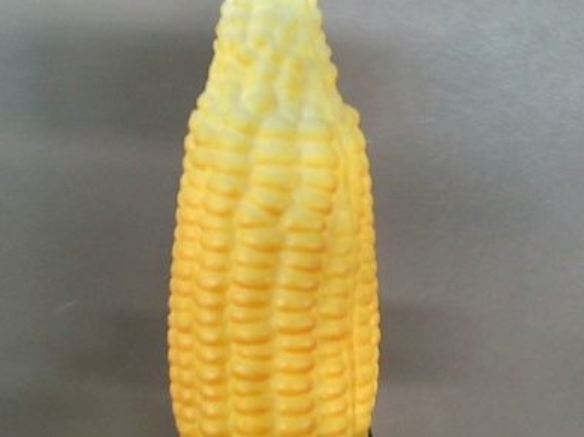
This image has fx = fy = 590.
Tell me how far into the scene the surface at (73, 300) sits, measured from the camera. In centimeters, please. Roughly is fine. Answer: 21
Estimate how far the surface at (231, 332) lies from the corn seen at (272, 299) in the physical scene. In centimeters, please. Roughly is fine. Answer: 1
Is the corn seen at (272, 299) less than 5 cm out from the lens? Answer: No
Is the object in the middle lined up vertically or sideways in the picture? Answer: It is lined up vertically, with its narrower end at the top.
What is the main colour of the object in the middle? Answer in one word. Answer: Yellow
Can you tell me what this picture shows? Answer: It shows a close-up of a yellow ear of corn without its husk, possibly a toy one, against a plain grey background.
